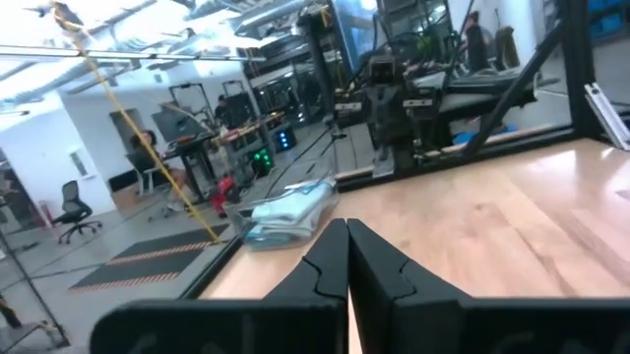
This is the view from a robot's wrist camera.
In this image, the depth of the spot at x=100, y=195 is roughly 544 cm.
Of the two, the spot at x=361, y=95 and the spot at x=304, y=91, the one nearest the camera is the spot at x=361, y=95.
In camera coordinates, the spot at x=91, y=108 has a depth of 530 cm.
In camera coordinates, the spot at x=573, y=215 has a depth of 42 cm.
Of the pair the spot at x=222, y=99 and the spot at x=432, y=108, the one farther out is the spot at x=222, y=99.
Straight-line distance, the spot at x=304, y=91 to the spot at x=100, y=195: 392 cm.
